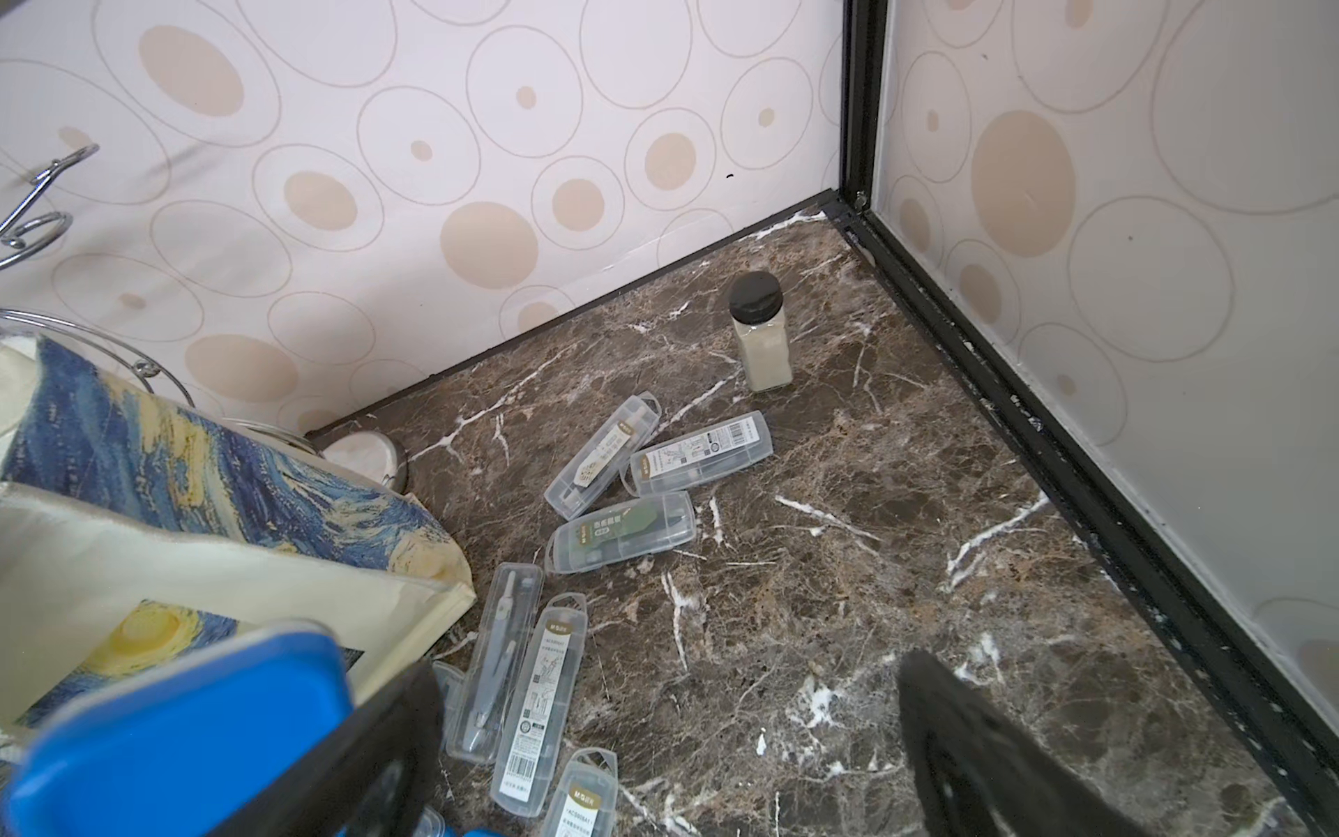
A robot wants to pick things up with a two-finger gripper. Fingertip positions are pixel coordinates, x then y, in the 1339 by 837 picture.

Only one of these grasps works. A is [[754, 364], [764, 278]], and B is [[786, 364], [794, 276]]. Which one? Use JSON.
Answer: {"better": "A", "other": "slips"}

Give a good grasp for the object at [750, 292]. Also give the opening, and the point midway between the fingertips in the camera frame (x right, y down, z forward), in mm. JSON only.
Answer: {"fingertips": [[722, 329], [796, 310]], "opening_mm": 62, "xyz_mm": [77, -75, 392]}

